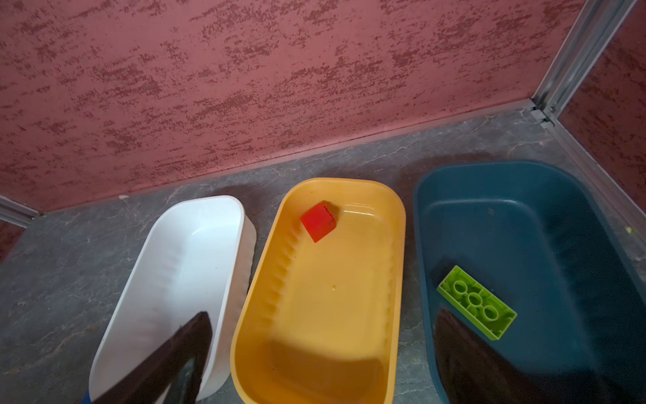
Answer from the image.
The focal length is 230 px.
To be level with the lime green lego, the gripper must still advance 3.8 inches.
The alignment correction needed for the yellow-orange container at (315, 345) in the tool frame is 0.1 inches to the left and 7.3 inches down.
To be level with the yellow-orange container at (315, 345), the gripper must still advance 4.2 inches.
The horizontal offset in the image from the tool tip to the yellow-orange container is 0.1 inches to the left.
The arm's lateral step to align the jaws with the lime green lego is 6.9 inches to the right.
